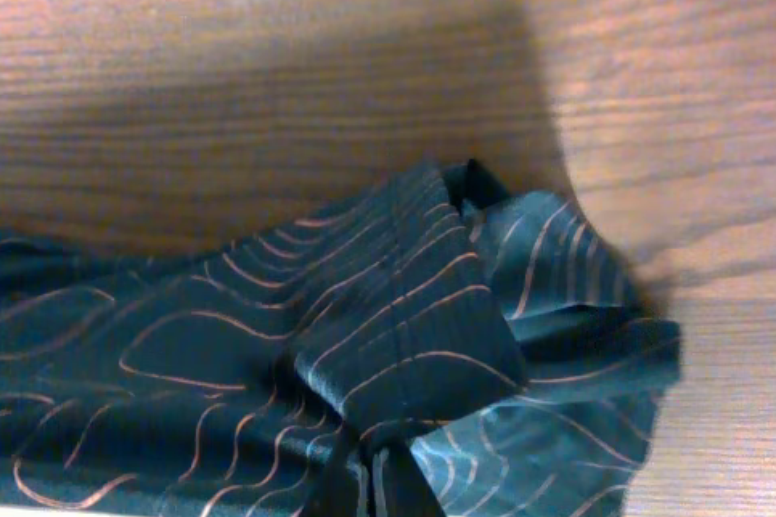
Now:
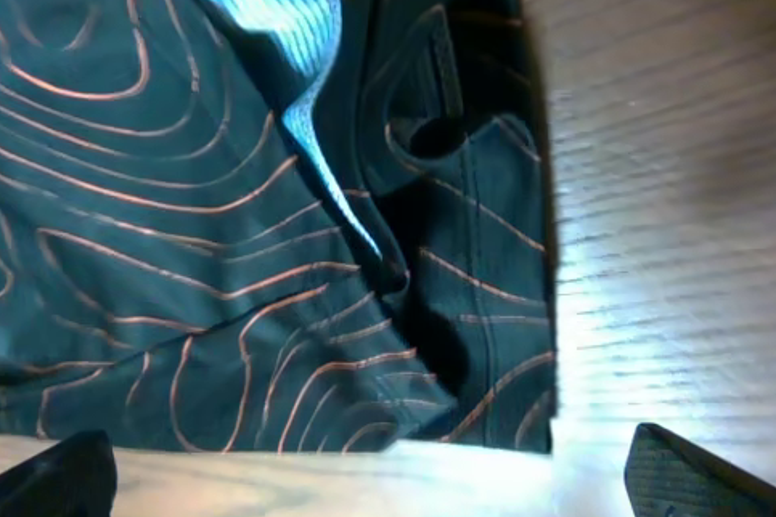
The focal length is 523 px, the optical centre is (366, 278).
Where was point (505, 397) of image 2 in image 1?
[594, 506]
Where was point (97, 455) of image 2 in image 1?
on the gripper
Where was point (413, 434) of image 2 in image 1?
out of view
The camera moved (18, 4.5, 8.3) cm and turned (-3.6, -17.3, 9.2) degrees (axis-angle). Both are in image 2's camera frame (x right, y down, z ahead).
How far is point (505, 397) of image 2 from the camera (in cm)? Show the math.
Same point in image 1: (594, 506)
Lens distortion: small
Without the rotation = (594, 506) rotated by (3.6, 17.3, -9.2) degrees = (849, 452)
Shift in x = 849 - 505 = 344 px
Pixels from centre = 849 - 366 = 483 px
Depth = (focal length × move right - pixels from centre × move ahead) / shift = (523 × 18 - 483 × 8.3) / 344 = (9414 - 4008.9) / 344 = 5405.1 / 344 = 15.7 cm
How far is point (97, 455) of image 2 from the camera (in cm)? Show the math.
Same point in image 1: it moves with the camera, so can't triangulate
Estimated depth ≈ 9.1 cm
